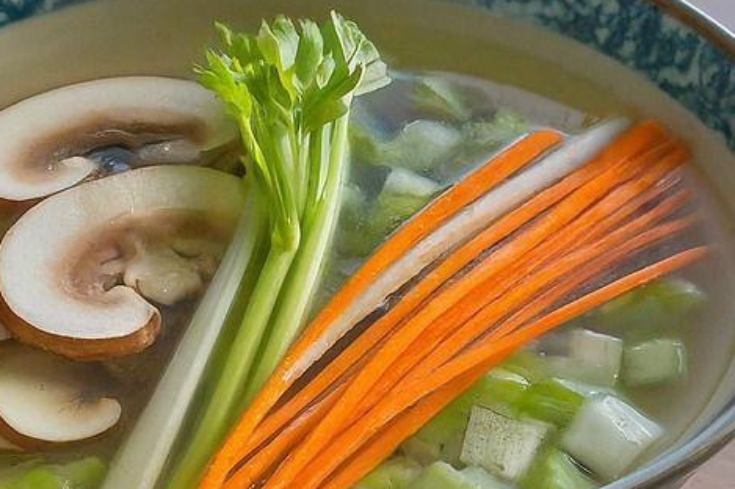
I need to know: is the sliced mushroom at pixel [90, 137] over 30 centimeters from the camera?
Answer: Yes.
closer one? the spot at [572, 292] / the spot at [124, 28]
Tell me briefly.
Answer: The spot at [572, 292] sits closer.
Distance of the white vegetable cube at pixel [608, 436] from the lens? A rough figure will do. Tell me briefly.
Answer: 34 centimeters, roughly.
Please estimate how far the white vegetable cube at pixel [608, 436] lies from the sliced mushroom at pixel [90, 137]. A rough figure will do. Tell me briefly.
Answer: About 13 centimeters.
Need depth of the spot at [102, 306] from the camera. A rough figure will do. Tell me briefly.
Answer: Close to 37 centimeters.
